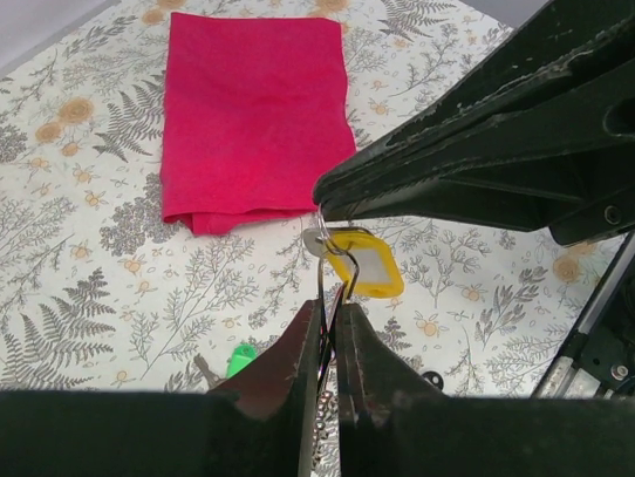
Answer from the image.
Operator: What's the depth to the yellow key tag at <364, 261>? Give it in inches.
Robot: 5.8 in
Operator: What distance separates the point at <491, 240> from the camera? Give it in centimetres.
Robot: 47.1 cm
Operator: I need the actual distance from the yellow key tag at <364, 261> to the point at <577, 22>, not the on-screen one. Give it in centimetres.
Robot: 8.5 cm
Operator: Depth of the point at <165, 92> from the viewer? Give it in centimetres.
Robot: 55.4 cm
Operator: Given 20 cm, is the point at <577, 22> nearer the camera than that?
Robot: yes
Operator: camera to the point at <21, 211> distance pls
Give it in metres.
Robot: 0.498 m
